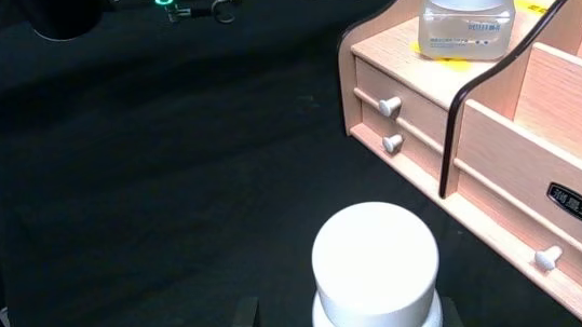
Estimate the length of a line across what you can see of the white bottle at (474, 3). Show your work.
Actual size: about 5.5 cm
Edge pixels: (424, 1), (513, 5)
Apparent size = sqrt((513 - 424)^2 + (5 - 1)^2) = 89 px
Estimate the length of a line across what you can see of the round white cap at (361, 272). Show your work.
Actual size: about 3.3 cm
Edge pixels: (314, 272), (436, 272)
Apparent size = 436 - 314 = 122 px
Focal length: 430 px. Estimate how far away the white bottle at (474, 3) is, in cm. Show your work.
Depth = focal length * actual size / apparent size = 430 * 5.5 / 89 = 26.6 cm
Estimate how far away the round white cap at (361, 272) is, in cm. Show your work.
Depth = focal length * actual size / apparent size = 430 * 3.3 / 122 = 11.6 cm
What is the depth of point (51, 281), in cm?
30.0
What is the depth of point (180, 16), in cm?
38.2
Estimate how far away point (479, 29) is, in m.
0.27
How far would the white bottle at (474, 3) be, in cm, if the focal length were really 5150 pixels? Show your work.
Depth = focal length * actual size / apparent size = 5150 * 5.5 / 89 = 318.3 cm
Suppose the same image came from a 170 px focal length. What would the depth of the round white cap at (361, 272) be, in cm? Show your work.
Depth = focal length * actual size / apparent size = 170 * 3.3 / 122 = 4.6 cm
